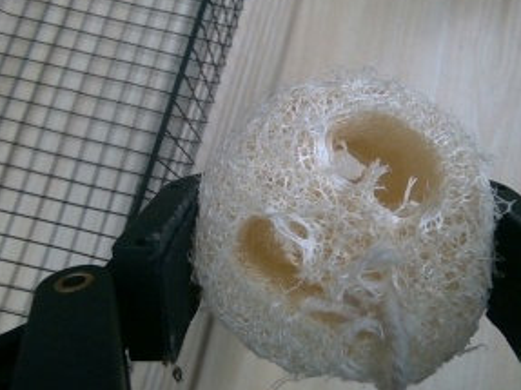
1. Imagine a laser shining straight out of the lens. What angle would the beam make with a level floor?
82°
